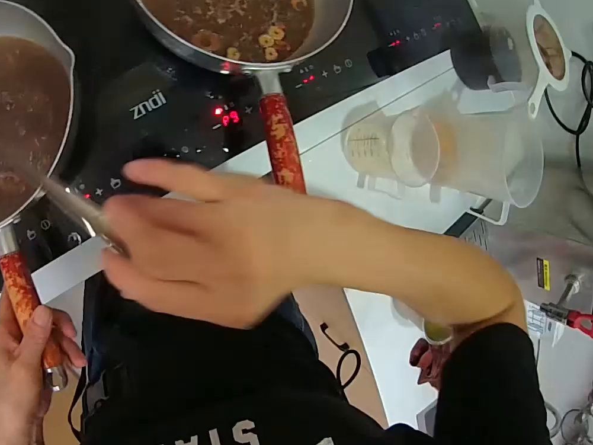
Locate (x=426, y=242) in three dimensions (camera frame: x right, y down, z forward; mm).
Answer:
(100, 14, 262)

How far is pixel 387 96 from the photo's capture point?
568 mm

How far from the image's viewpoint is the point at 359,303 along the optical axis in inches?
23.95

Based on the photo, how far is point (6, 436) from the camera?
199 mm

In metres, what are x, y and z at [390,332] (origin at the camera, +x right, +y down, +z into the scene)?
(0.186, 0.198, 0.646)

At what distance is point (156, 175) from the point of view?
0.579ft

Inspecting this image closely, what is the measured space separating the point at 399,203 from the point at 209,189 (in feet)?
1.601

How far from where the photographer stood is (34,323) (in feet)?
0.741

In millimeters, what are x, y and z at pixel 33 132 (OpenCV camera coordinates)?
(-252, -95, 281)

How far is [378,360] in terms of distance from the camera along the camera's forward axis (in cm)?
64.9

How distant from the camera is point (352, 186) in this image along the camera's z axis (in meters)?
0.566

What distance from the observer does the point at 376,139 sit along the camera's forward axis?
0.473m

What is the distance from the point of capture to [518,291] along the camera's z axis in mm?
285
